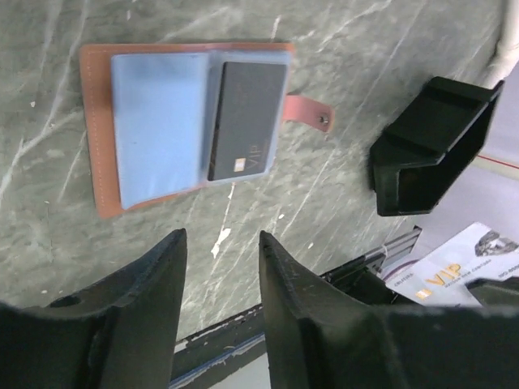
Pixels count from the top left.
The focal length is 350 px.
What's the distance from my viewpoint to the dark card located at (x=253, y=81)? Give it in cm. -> 23.6 cm
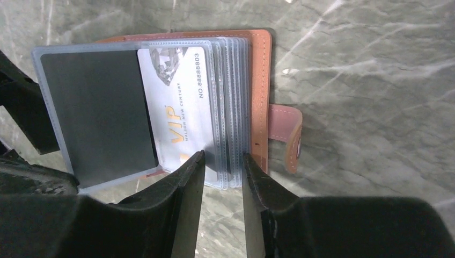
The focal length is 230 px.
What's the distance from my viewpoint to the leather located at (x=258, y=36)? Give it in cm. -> 12.6 cm
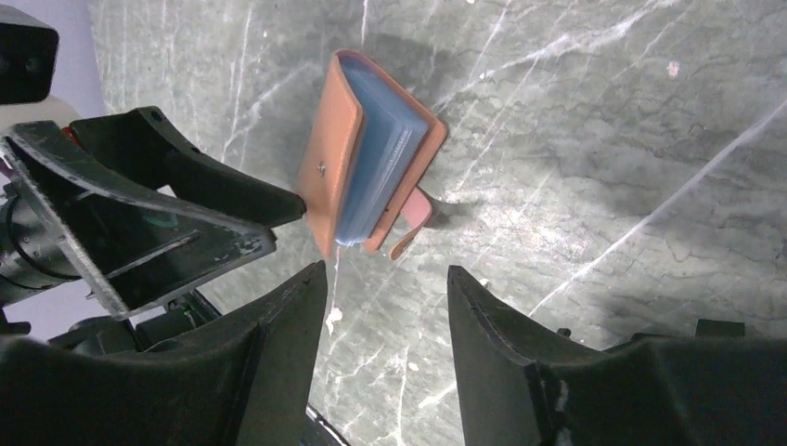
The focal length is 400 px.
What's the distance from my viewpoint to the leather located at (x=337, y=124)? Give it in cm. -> 21.1 cm
